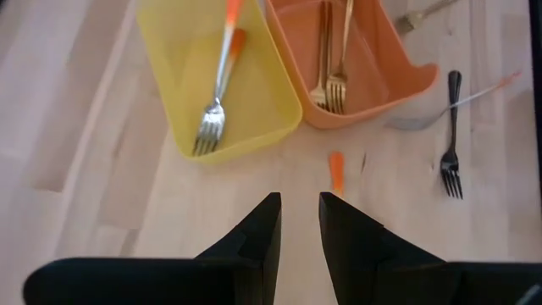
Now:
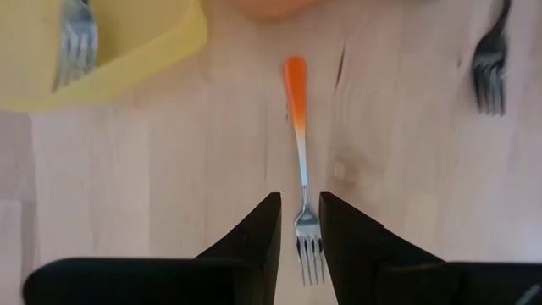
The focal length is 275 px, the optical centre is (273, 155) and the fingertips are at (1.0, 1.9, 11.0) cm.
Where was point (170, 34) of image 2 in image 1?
[286, 132]
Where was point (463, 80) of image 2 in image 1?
[436, 176]
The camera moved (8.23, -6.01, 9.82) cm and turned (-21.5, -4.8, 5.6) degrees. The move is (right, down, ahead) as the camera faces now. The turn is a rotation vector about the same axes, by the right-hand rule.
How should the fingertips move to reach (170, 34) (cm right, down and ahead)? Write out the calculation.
Match in image 1: (286, 132)
Lens distortion: small
Corrected for the turn = (286, 132) rotated by (21.5, 4.8, -5.6) degrees = (304, 16)
Disparity in x = 304 - 170 = 134 px
Pixels from centre = 304 - 273 = 31 px
Depth = (focal length * move right - pixels from centre * move ahead) / disparity = (275 * 8.23 - 31 * 9.82) / 134 = (2263.25 - 304.42) / 134 = 1958.83 / 134 = 14.6 cm
Right of the camera = (x - centre x) * depth / focal length = (170 - 273) * 14.6 / 275 = -5.5 cm
Down from the camera = (y - centre y) * depth / focal length = (34 - 155) * 14.6 / 275 = -6.4 cm
Offset = (right, down, depth) - fingertips = (-5.5, -6.4, 14.6) - (1.0, 1.9, 11.0) = (-6.5, -8.3, 3.6) cm
Would closing now pinch that exact spot? no
